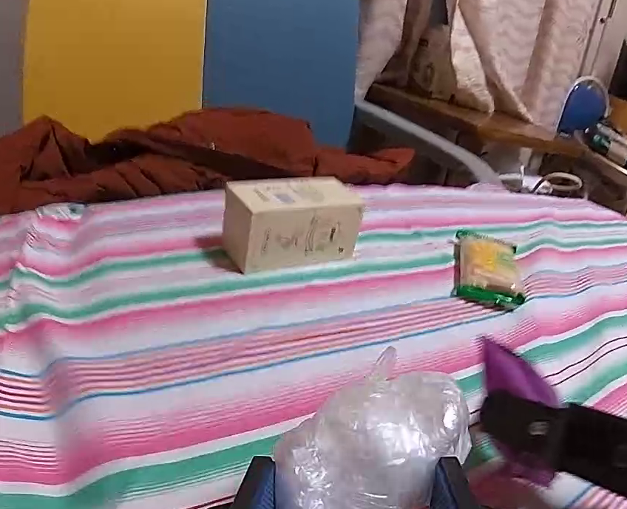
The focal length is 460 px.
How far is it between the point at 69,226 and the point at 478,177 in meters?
0.637

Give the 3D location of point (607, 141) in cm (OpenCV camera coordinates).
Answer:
(114.7, -51.7, 152.3)

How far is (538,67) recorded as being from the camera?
1425 millimetres

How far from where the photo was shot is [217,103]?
3.026 feet

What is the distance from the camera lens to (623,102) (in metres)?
1.808

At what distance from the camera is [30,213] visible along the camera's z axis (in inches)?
14.82

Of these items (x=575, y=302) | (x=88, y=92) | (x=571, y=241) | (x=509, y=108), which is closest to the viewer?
(x=575, y=302)

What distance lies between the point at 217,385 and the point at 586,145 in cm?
185.1

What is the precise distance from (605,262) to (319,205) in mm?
382

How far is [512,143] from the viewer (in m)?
1.027

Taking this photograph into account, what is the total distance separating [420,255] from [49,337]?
300mm

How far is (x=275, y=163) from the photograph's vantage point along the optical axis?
1.912 feet

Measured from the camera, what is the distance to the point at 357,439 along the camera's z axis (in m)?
0.104

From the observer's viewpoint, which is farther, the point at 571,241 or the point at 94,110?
the point at 94,110

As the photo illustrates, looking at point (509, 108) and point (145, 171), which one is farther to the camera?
point (509, 108)

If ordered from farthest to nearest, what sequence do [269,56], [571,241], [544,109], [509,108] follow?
1. [544,109]
2. [509,108]
3. [269,56]
4. [571,241]

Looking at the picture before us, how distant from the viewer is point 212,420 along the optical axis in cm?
20.0

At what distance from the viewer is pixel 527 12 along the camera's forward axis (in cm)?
127.1

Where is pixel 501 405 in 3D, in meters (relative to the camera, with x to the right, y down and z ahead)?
(0.071, 0.055, 0.154)

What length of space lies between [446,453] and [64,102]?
0.931 m

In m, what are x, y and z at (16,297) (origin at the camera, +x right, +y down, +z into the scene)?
(-0.199, 0.018, 0.258)

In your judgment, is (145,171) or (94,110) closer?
(145,171)

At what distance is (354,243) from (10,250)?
281mm
